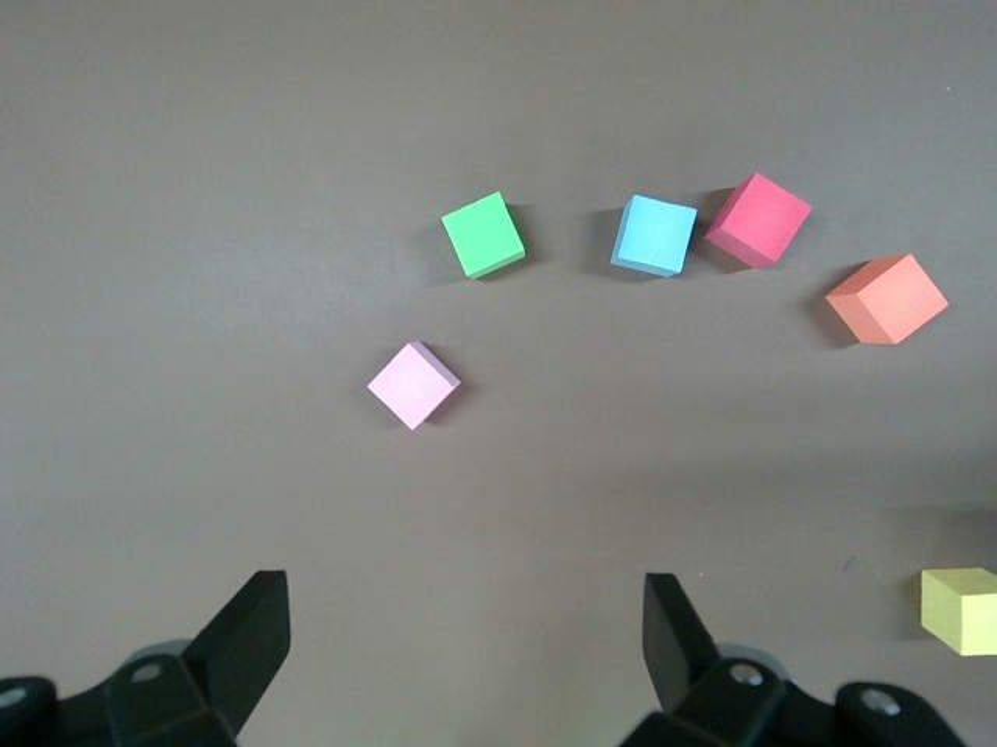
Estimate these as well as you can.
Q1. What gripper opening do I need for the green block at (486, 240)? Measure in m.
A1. Looks like 0.057 metres.

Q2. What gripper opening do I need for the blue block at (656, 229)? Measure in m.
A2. Looks like 0.064 metres.

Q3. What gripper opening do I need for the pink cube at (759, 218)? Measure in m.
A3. Looks like 0.069 metres.

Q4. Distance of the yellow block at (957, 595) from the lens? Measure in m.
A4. About 0.582 metres.

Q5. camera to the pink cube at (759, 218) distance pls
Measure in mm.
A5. 554 millimetres.

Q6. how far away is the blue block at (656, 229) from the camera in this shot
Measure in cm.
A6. 56.0 centimetres, roughly.

